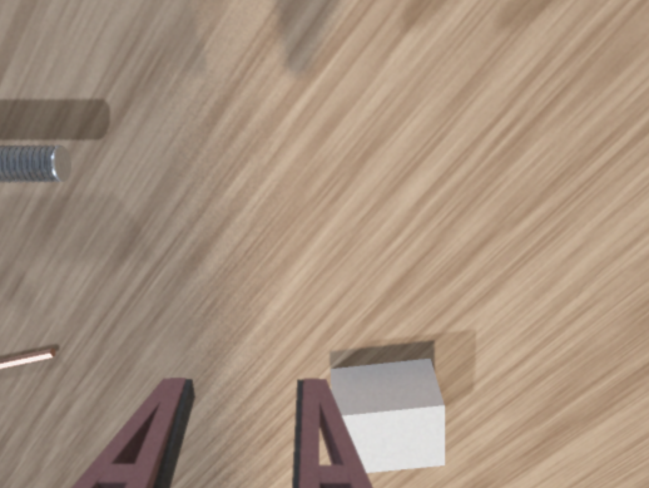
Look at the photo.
So which is further, the block at (392, 413) or the spot at (109, 156)? Tell me briefly.

The block at (392, 413).

Need depth of the spot at (178, 330) from the camera. Tell me briefly.

About 17.7 cm.

Estimate how far from the lens the spot at (65, 312) is. Answer in a sentence.

Its depth is about 17.1 cm.

What's the z-distance of the spot at (55, 227) from the camera? Tell me briefly.

About 15.4 cm from the camera.

Estimate the true distance between the block at (392, 413) and the spot at (67, 289). Tell me briefly.

Approximately 11.6 cm.

